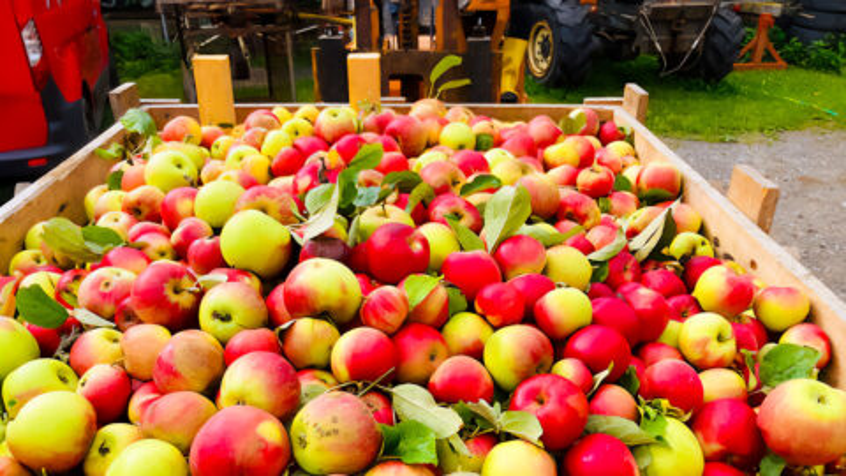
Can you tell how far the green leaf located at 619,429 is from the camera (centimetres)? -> About 85.0 cm.
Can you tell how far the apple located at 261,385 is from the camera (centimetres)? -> About 83.7 cm.
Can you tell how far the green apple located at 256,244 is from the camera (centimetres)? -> About 100.1 cm.
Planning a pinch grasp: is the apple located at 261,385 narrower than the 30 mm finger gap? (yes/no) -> no
